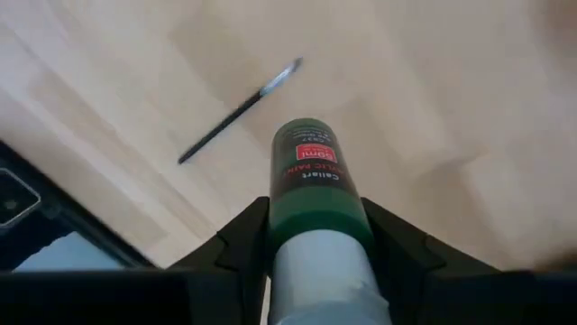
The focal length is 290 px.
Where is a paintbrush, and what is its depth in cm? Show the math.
Position in the image: (240, 110)
Endpoints: (177, 161), (300, 62)
Size in the image = √((300 - 177)² + (161 - 62)²) = 158 px
True size ≈ 14.2 cm
Depth = focal length × true size / size in the image = 290 × 14.2 / 158 = 26.1 cm
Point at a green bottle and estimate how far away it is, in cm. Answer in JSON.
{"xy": [315, 195], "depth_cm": 8.2}
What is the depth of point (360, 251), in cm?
7.3
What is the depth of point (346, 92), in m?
0.243
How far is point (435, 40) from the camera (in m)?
0.224
